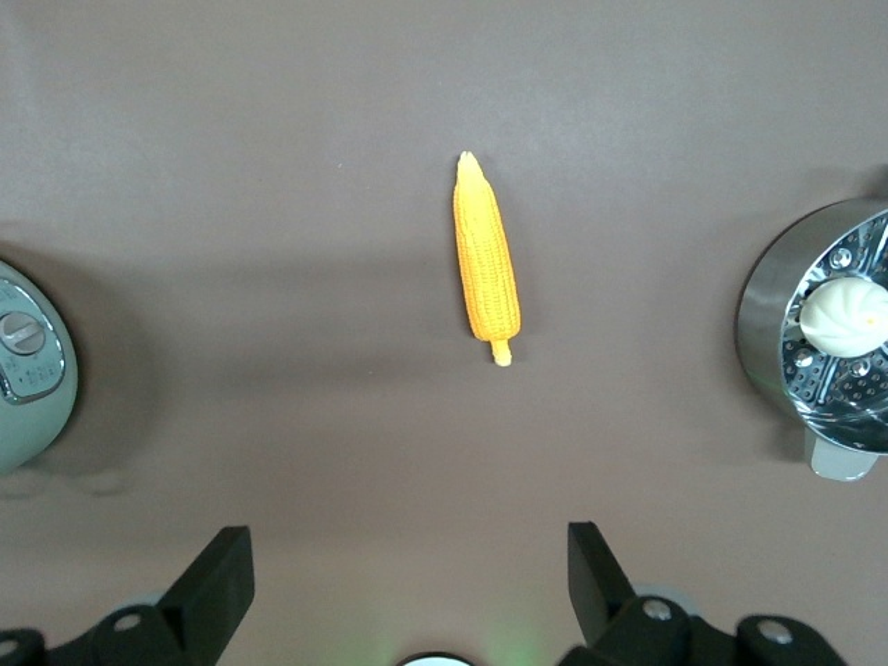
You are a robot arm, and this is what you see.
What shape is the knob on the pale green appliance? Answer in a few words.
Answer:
Round
the corn seen at <486, 264>, width
A rough figure will do.
Answer:
My estimate is 5 cm.
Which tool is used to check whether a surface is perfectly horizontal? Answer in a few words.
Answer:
A spirit level
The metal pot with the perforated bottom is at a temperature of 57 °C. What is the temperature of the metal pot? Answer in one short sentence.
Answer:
The metal pot is at 57 °C.
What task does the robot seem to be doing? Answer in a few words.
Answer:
Loading food into a steamer
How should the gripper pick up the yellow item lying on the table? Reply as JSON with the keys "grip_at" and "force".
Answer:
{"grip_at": "across the middle", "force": "gentle"}
